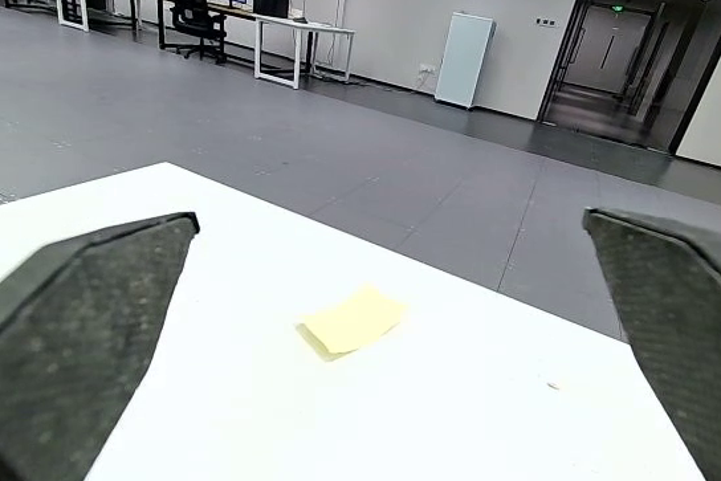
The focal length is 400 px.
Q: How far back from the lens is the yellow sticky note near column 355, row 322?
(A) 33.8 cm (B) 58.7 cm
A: (A)
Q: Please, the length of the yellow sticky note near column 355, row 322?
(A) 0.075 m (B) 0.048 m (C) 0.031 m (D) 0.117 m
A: (A)
